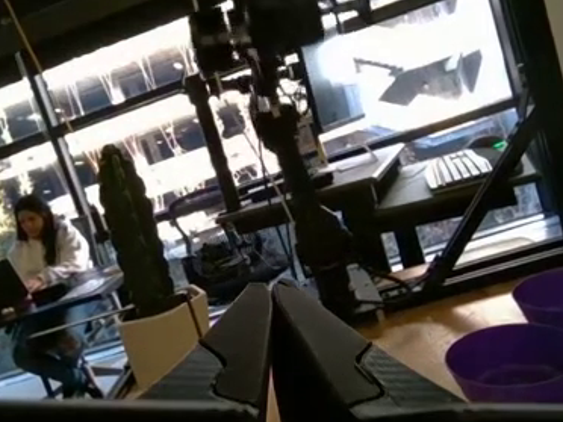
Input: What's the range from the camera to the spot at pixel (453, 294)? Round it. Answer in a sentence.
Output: As far as I can tell, the spot at pixel (453, 294) is 0.8 m from the camera.
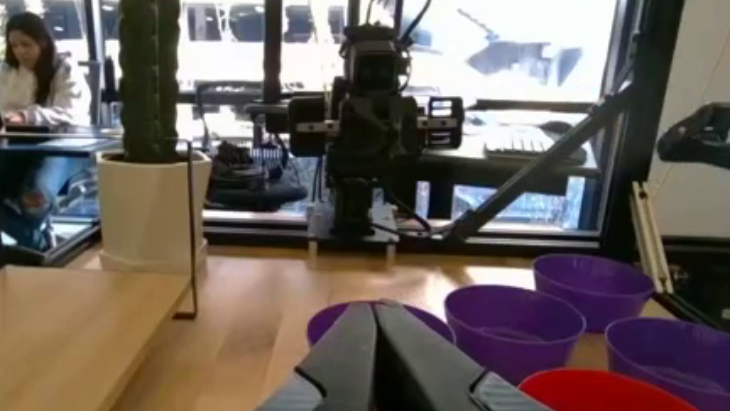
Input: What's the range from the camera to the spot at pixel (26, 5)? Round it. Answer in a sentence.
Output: As far as I can tell, the spot at pixel (26, 5) is 2.9 m from the camera.
